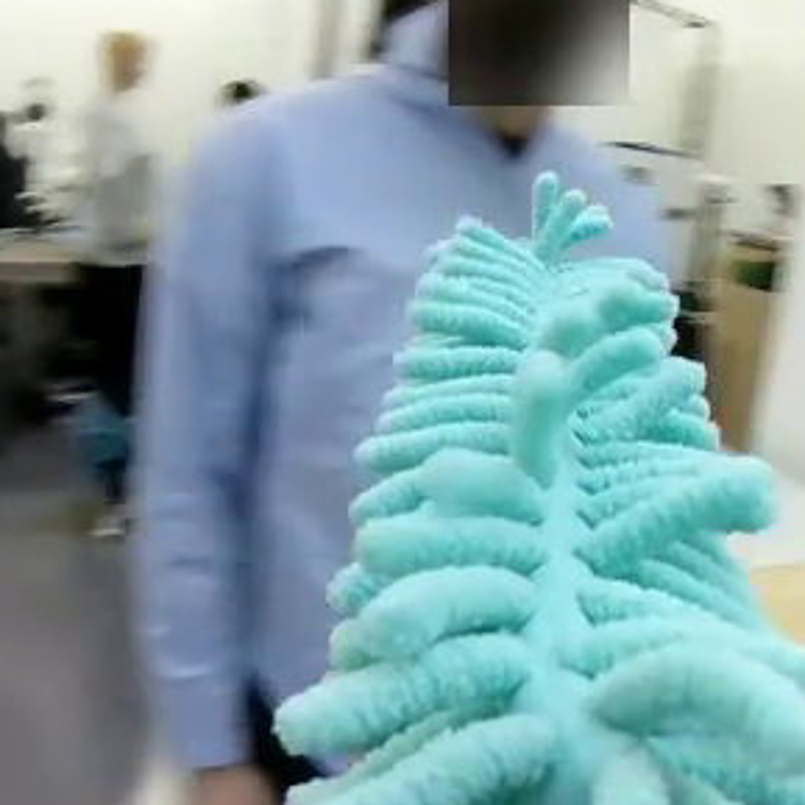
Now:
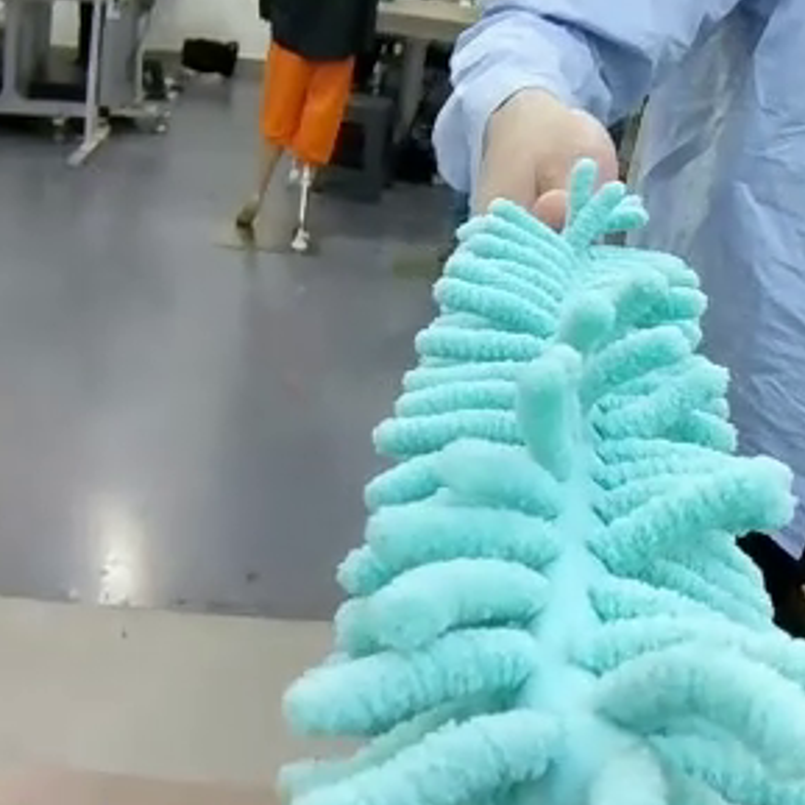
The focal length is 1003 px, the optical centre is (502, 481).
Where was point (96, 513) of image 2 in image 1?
out of view
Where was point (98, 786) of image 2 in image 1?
out of view
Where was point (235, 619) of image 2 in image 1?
out of view
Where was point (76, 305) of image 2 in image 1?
out of view
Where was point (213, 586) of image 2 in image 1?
out of view
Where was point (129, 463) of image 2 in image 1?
out of view
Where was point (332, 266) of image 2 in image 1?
out of view
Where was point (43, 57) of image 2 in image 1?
out of view
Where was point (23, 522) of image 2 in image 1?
out of view
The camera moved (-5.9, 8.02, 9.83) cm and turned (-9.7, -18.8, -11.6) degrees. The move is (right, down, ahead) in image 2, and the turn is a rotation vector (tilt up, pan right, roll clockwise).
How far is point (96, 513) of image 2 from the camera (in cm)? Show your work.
Same point in image 1: out of view, so can't triangulate
Depth by eye ~ 217.8 cm
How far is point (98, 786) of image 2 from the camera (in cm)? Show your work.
Same point in image 1: out of view, so can't triangulate
Depth by eye ~ 47.5 cm
